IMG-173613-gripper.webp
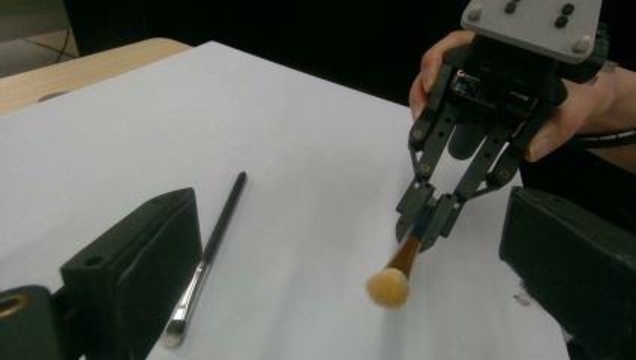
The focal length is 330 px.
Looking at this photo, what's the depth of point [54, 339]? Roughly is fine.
2 in
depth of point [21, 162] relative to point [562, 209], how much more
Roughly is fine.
7 in
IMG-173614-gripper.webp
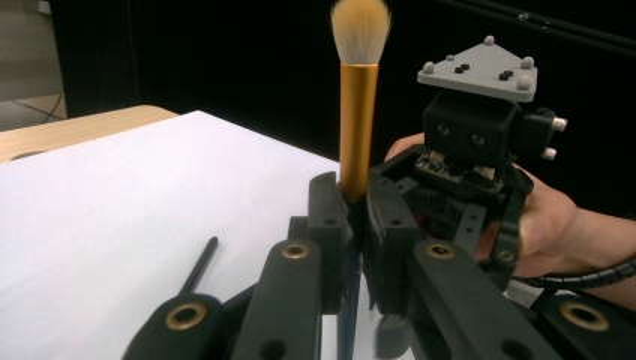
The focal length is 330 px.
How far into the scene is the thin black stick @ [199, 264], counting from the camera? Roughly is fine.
10 in
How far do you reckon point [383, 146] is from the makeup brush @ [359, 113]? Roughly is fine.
41 in
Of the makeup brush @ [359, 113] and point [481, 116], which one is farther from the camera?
Point [481, 116]
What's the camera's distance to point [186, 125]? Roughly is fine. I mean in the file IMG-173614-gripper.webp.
20 in
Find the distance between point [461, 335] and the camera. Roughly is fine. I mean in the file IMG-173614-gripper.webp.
2 in
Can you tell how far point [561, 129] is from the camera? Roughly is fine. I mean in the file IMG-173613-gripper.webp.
8 in
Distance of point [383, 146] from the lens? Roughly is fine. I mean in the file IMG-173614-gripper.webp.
44 in
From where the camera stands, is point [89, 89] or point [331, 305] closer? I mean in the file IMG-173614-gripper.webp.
Point [331, 305]
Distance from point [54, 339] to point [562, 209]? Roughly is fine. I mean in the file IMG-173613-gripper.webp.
4 in
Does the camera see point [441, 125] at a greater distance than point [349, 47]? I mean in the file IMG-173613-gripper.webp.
No
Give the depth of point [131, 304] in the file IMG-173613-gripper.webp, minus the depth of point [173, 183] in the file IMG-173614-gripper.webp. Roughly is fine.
-11 in
